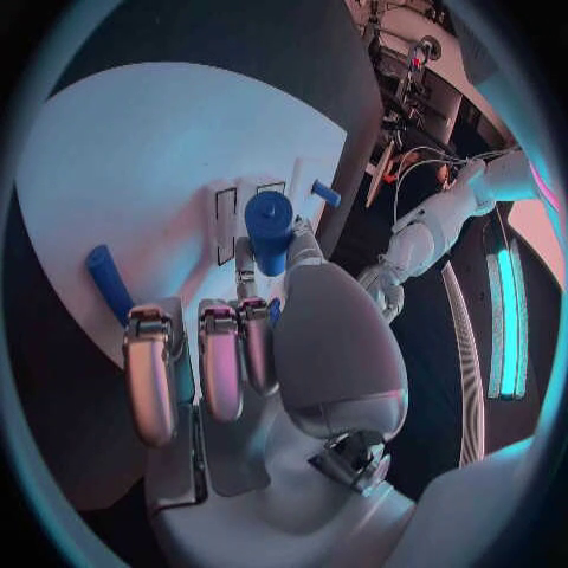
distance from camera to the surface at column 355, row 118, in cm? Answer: Approximately 23.8cm
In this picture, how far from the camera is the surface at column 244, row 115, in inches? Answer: Approximately 3.6in
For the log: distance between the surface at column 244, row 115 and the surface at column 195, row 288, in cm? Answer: Approximately 12.6cm
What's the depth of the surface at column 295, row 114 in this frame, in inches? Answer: Approximately 5.0in
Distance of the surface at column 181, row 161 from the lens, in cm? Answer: Approximately 7.7cm
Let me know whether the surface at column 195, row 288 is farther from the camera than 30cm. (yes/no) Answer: No
